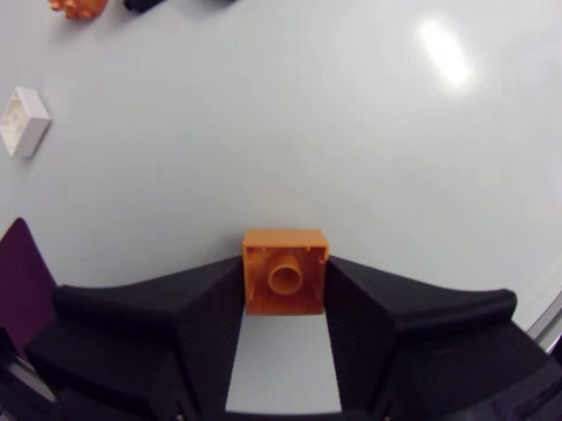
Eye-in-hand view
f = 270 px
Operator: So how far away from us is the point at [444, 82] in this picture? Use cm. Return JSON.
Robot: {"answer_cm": 11.4}
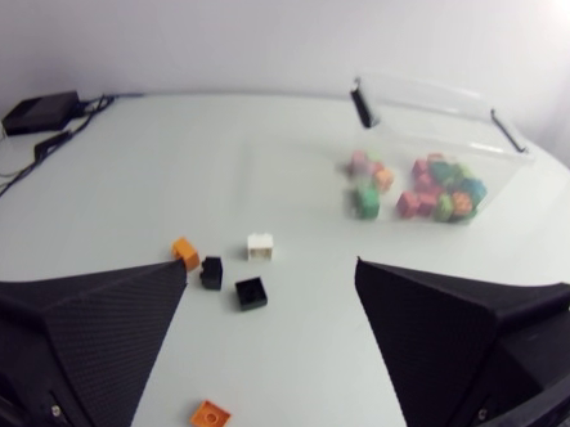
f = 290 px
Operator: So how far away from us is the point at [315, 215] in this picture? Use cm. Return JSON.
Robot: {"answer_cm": 44.5}
